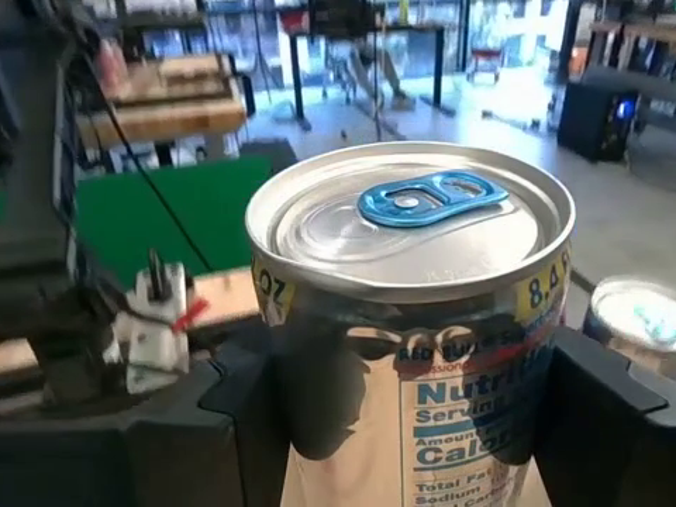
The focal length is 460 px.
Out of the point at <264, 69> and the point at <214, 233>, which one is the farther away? The point at <264, 69>.
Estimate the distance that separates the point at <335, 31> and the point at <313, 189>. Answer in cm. 395 cm.
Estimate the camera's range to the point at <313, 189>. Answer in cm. 9 cm.
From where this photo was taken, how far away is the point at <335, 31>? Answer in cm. 363 cm.
